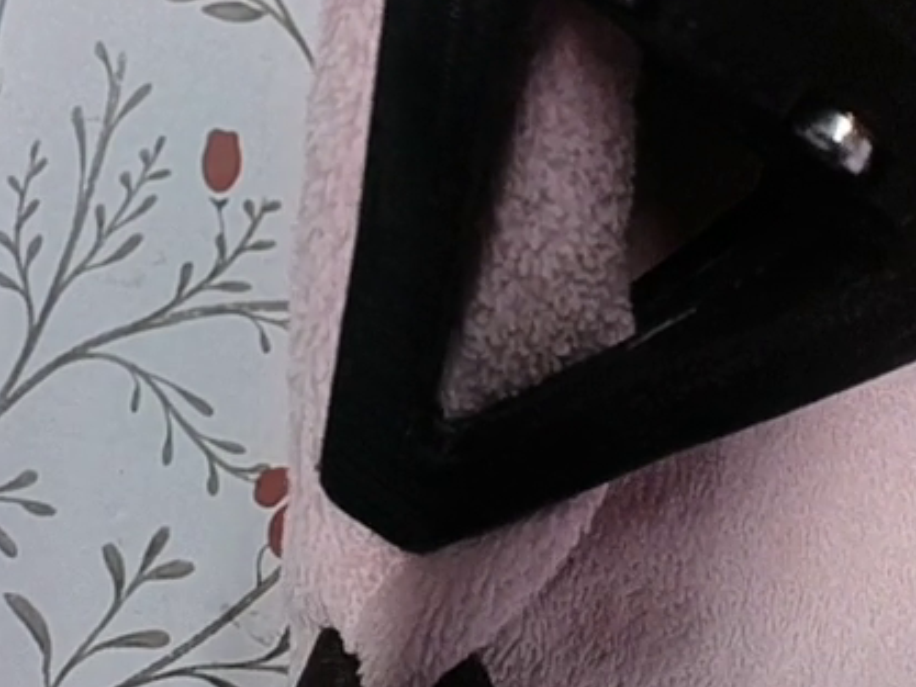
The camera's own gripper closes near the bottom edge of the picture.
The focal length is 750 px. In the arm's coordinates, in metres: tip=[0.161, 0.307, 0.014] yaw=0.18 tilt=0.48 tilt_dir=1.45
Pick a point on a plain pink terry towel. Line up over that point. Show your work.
Plain pink terry towel: pixel (827, 604)
Going straight down, the gripper lands at: (393, 653)
Error right in the picture ≈ 0.081 m
Error up in the picture ≈ -0.010 m (measured in the arm's xy plane; from this camera angle, the point appears above the landing spot)
Picture right, in the arm's axes = (cos(yaw), sin(yaw)) = (cos(0.18), sin(0.18)) = (0.984, 0.179)
Picture up, in the arm's axes = (-sin(yaw), cos(yaw)) = (-0.179, 0.984)
Move = error right × picture right + error up × picture up = 0.081 × (0.984, 0.179) + (-0.010) × (-0.179, 0.984) = (0.081, 0.005) m
New position = tip + move = (0.161, 0.307) + (0.081, 0.005) = (0.242, 0.312) m
Distance to move = √(0.081² + 0.005²) = 0.081 m
Lined up to begin with (within 0.02 m)? 0.081 ≥ 0.02, so no
